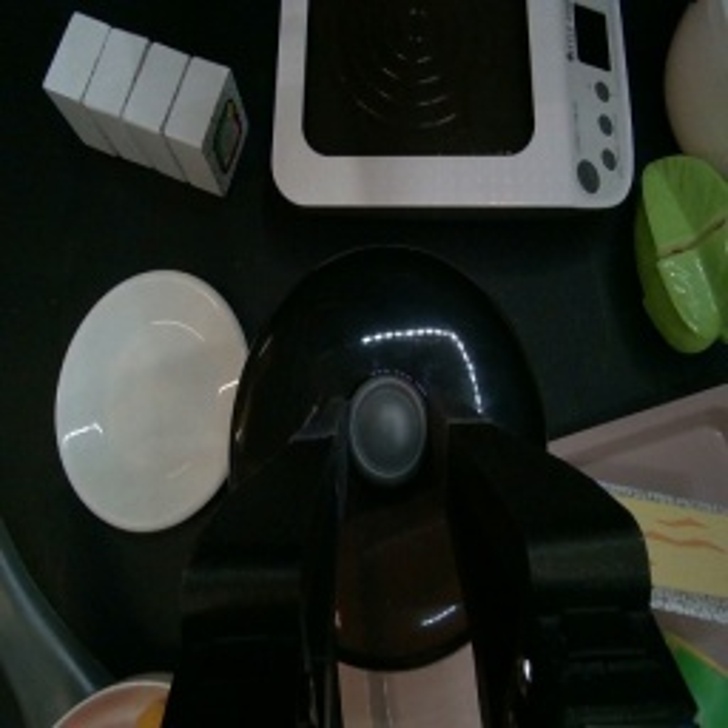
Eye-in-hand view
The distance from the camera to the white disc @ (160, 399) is 23.6 centimetres.
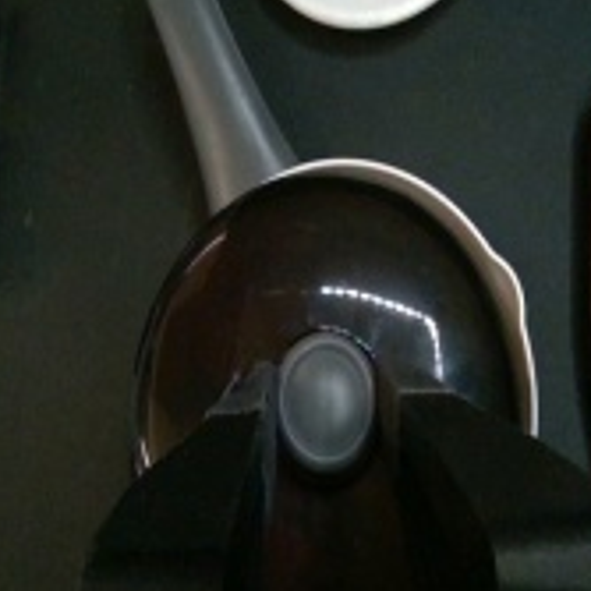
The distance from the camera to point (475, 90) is 21.4 centimetres.
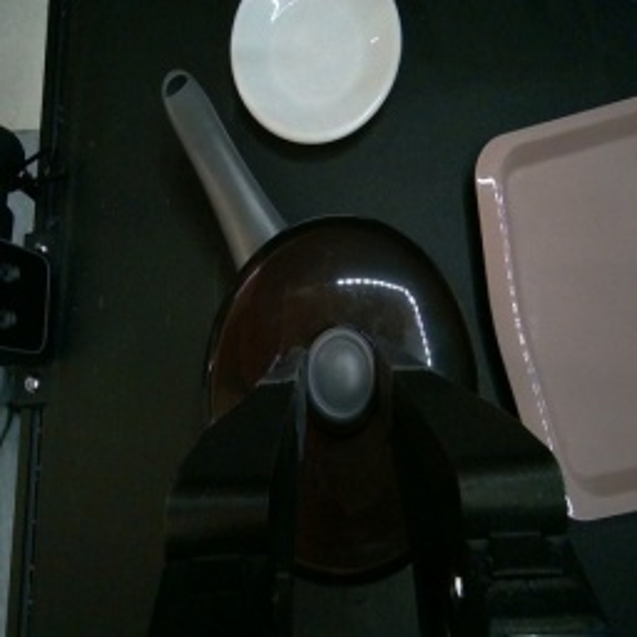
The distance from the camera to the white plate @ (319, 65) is 24.2 centimetres.
